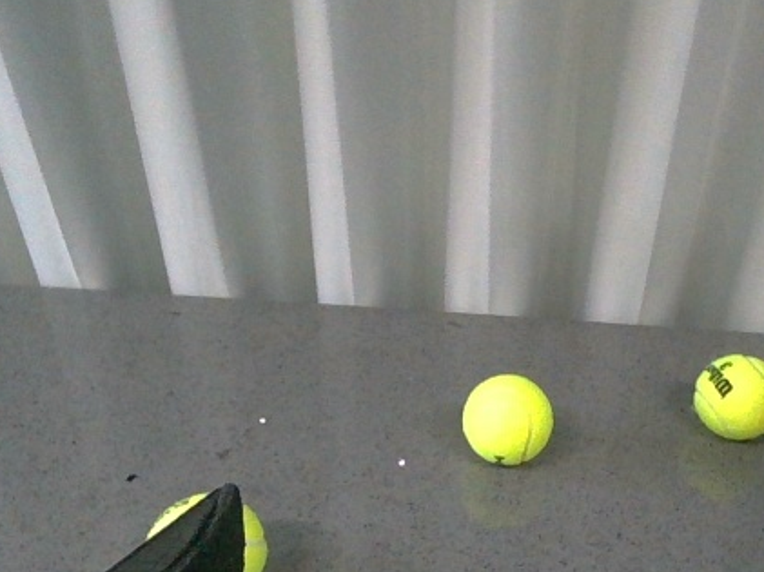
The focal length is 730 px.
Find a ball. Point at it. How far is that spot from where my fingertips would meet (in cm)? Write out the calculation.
Where the fingertips would meet: at (530, 517), depth ≈ 10.2 cm
Ball: at (507, 407), depth ≈ 52.3 cm
Ahead = object depth - fingertip depth = 52.3 - 10.2 = 42.1 cm
Right of the fingertips ≈ 2.0 cm
Down from the fingertips ≈ 0.9 cm
Total distance = √(ahead² + right² + down²) = √(42.1² + 2.0² + 0.9²) = 42.2 cm
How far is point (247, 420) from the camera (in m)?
0.587
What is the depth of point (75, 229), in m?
0.745
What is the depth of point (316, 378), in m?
0.646
